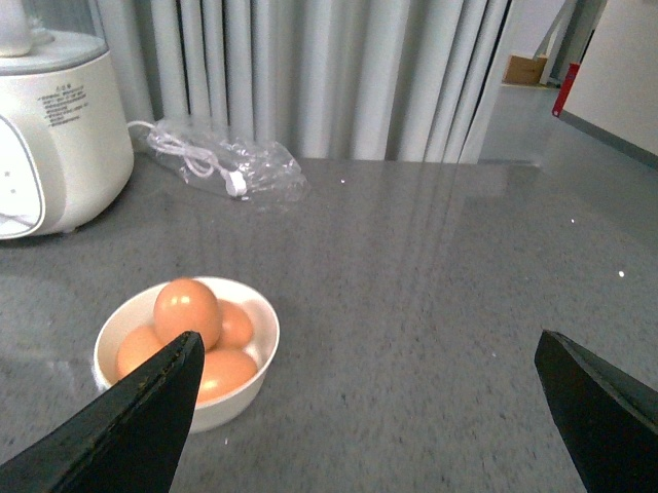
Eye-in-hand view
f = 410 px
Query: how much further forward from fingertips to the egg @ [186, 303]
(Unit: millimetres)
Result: 129 mm.
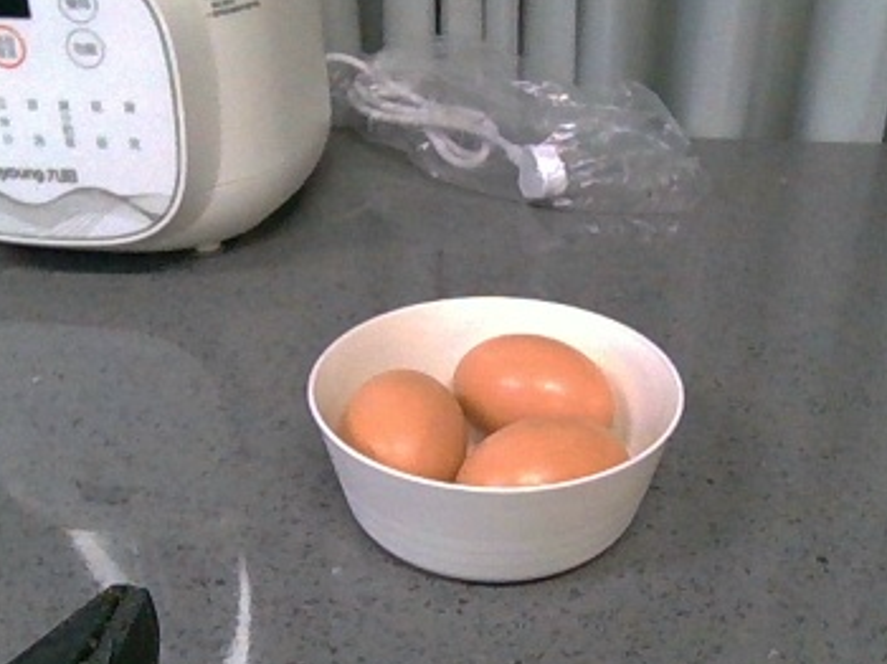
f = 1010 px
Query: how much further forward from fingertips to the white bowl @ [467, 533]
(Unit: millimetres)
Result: 152 mm.
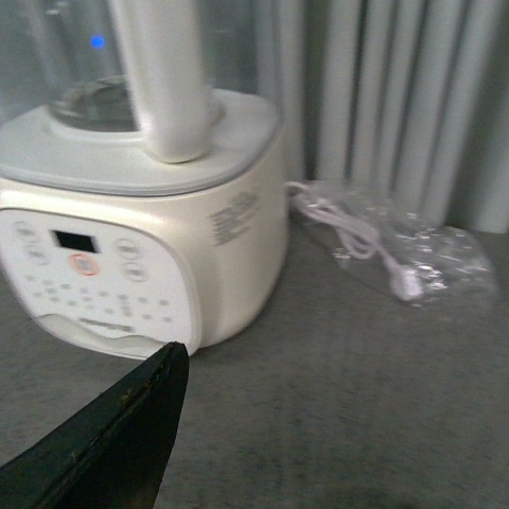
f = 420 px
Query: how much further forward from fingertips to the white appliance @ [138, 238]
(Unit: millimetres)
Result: 156 mm.
